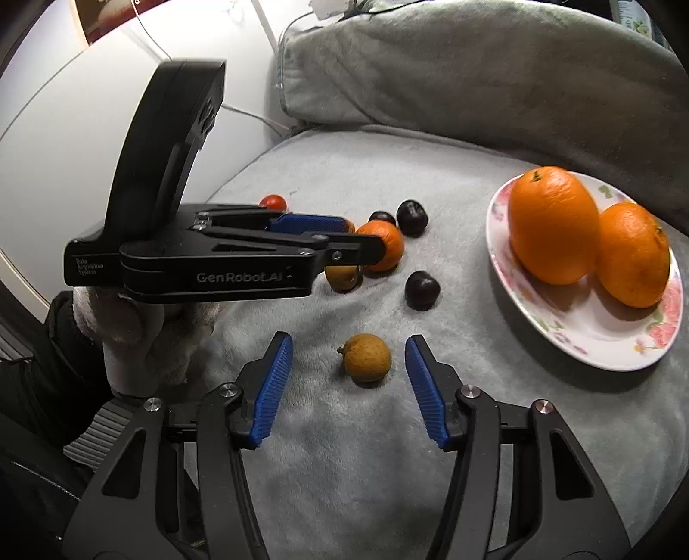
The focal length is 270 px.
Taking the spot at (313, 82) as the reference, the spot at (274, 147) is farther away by 8.3 cm.
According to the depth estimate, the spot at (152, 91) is 6.3 cm from the camera.
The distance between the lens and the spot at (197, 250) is 8.9 cm.
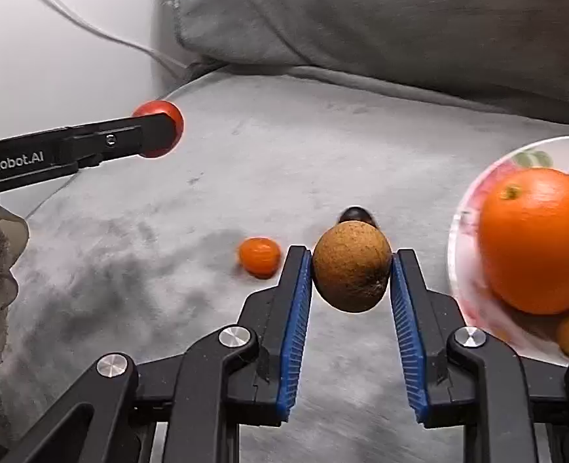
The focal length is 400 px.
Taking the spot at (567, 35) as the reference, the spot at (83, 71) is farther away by 21.6 cm.
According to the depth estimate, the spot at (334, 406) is 18.9 cm from the camera.
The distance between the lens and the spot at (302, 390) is 20.1 cm.
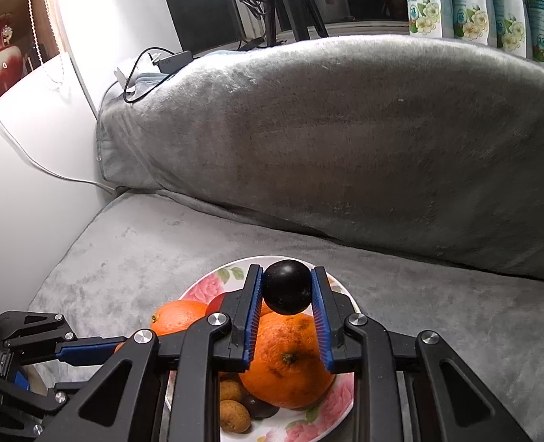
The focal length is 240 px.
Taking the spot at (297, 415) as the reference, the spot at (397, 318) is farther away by 4.3 cm.
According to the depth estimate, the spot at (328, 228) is 25.6 cm from the camera.
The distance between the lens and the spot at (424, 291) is 18.4 cm.
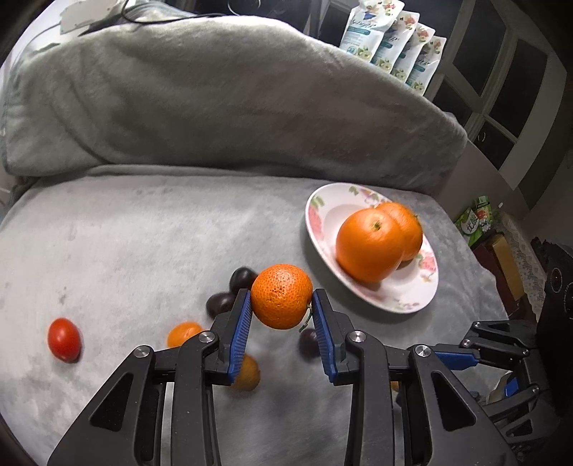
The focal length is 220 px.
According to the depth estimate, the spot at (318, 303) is 10.6 cm from the camera.
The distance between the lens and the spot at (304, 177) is 32.0 cm.
